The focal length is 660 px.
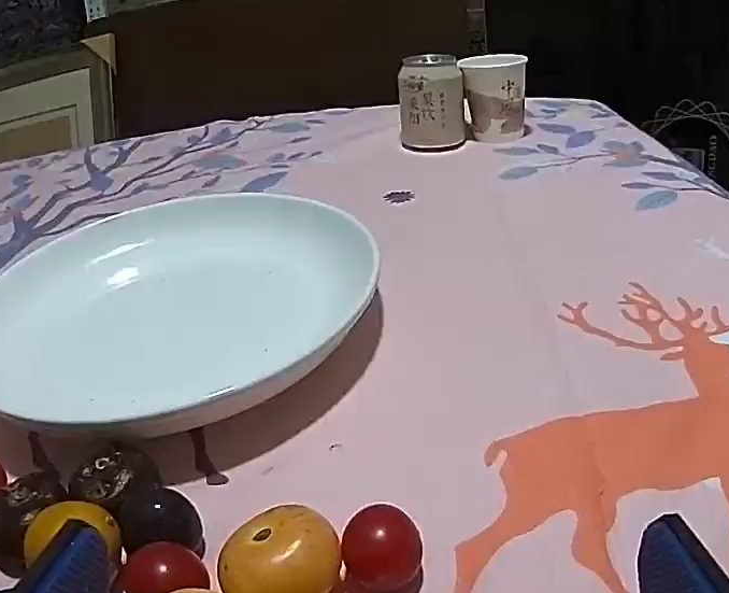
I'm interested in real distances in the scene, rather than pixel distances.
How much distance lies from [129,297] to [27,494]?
19.2cm

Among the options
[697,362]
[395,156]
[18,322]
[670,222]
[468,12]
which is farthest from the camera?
[468,12]

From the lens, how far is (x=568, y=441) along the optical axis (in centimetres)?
27.7

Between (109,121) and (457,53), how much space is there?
0.83 meters

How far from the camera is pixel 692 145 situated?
140.5 cm

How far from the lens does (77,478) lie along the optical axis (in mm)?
254

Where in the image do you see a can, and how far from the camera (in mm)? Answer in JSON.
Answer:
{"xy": [432, 102], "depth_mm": 632}

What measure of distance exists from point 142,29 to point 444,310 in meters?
1.35

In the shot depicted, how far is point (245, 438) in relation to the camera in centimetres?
30.1

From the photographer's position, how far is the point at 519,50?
52.82 inches

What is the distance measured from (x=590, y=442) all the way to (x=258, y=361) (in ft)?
0.56

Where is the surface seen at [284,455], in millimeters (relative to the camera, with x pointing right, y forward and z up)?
(-36, 289, -71)

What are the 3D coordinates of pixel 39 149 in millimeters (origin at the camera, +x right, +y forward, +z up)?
(-800, 1468, 372)

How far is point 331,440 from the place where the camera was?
11.62 inches

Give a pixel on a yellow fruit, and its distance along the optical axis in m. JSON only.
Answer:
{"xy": [279, 563], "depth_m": 0.201}

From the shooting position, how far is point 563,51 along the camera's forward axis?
1.33 meters

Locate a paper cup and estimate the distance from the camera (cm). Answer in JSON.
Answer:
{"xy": [497, 97], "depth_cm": 64.0}

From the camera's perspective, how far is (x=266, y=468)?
11.12 inches

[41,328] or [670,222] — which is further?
[670,222]

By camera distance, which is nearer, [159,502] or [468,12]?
[159,502]
